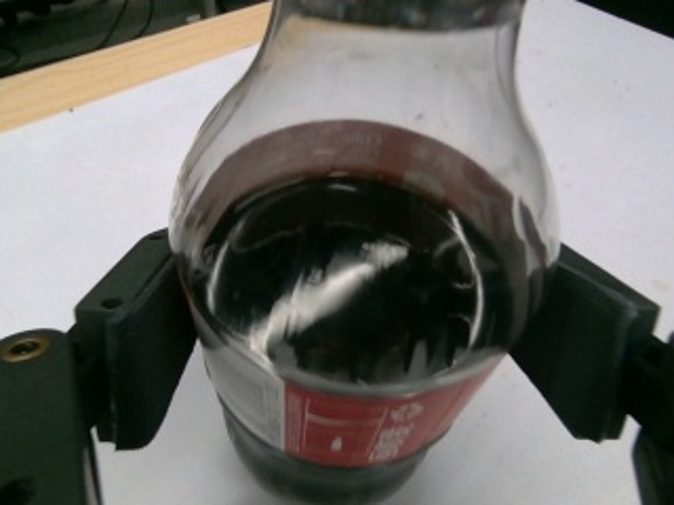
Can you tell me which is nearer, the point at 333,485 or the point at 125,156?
the point at 333,485

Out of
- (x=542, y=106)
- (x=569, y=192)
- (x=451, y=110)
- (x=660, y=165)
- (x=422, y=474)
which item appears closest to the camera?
(x=451, y=110)

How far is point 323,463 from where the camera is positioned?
8.5cm

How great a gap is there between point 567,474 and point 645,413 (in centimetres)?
9.2

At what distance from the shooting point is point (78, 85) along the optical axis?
0.29 m

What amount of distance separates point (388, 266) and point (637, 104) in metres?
0.30

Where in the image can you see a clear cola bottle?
(363, 285)

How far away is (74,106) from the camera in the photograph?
0.883 feet

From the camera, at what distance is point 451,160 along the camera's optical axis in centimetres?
6.6

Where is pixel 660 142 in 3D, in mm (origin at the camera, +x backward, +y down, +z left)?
(-269, -63, -185)

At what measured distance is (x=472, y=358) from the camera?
0.07m

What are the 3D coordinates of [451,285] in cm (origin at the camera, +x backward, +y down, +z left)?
(-6.9, 0.5, -1.7)

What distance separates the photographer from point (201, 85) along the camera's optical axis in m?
0.27

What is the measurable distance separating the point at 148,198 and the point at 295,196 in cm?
16.3

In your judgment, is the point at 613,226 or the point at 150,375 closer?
the point at 150,375

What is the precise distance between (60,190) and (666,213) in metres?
0.29

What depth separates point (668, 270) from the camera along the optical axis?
208mm

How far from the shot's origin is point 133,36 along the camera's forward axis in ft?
4.64
